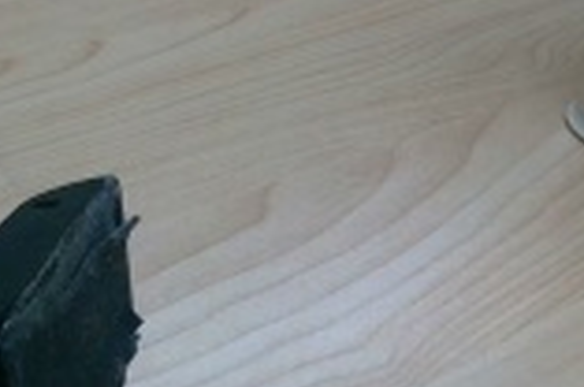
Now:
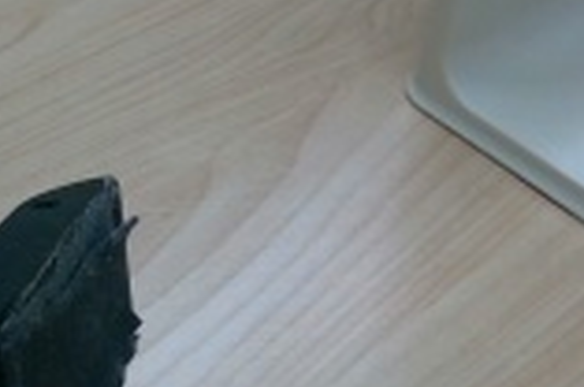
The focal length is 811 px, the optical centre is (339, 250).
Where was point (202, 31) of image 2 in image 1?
[386, 41]
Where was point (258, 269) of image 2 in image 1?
[434, 242]
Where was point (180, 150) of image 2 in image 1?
[367, 135]
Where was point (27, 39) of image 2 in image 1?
[236, 24]
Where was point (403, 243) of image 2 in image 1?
[561, 243]
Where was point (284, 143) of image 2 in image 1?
[457, 144]
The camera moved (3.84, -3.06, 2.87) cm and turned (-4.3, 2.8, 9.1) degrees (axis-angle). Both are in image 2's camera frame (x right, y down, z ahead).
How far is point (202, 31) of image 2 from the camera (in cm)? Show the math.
In image 1: (386, 41)
Lens distortion: small
Without the rotation = (386, 41) rotated by (4.3, -2.8, -9.1) degrees = (308, -27)
Disparity in x = 308 - 202 = 106 px
Pixels from centre = 308 - 339 = -31 px
Depth = (focal length * move right - pixels from centre * move ahead) / disparity = (811 * 3.84 - (-31) * 2.87) / 106 = (3114.24 - (-88.97)) / 106 = 3203.21 / 106 = 30.2 cm
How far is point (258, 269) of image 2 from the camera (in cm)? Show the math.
In image 1: (434, 242)
Lens distortion: small
Without the rotation = (434, 242) rotated by (4.3, -2.8, -9.1) degrees = (387, 170)
Disparity in x = 387 - 258 = 129 px
Pixels from centre = 387 - 339 = 48 px
Depth = (focal length * move right - pixels from centre * move ahead) / disparity = (811 * 3.84 - 48 * 2.87) / 129 = (3114.24 - 137.76) / 129 = 2976.48 / 129 = 23.1 cm
